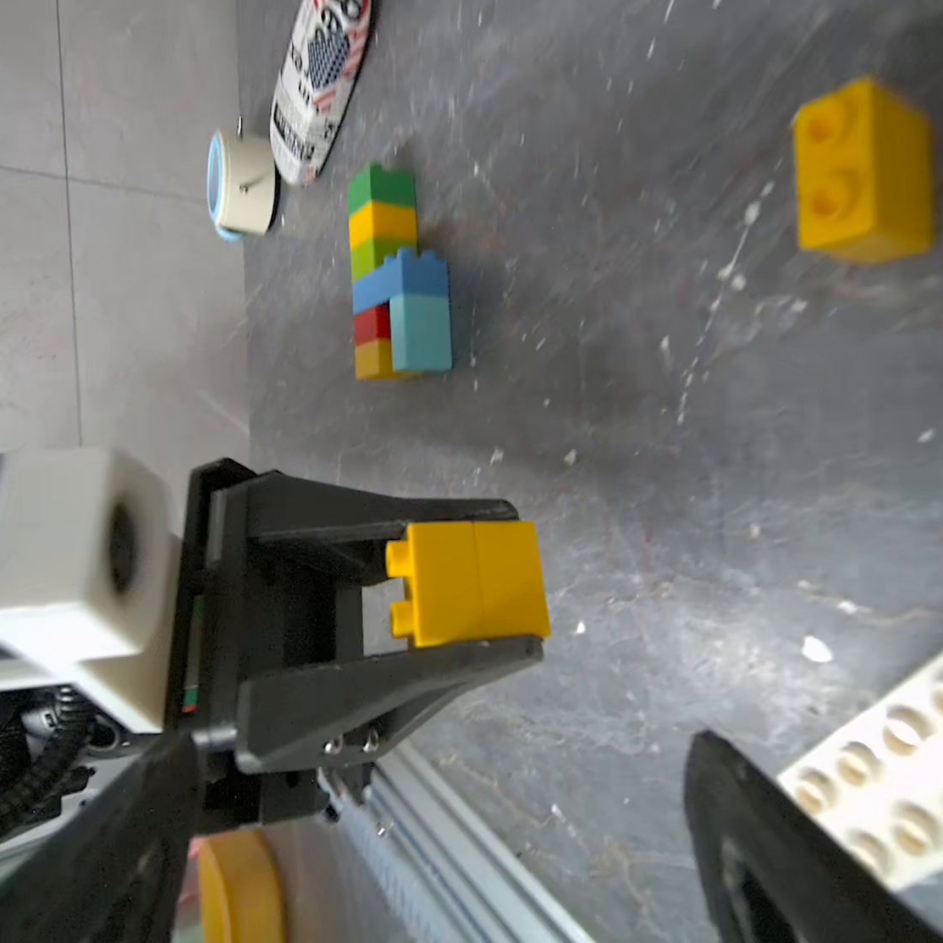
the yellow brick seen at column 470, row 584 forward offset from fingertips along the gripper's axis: 6.5 cm
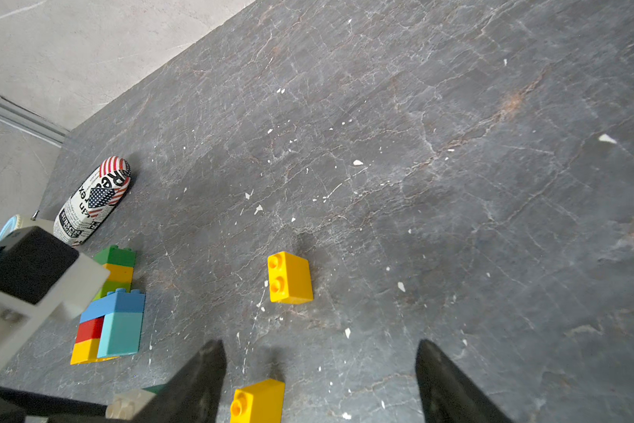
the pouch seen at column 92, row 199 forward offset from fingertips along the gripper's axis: 27.2 cm
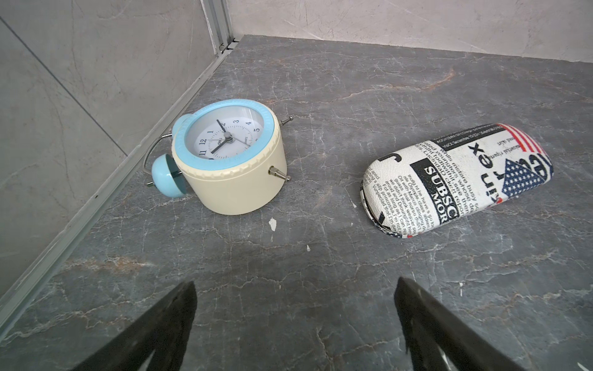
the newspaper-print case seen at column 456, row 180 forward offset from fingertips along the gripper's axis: 6.9 cm
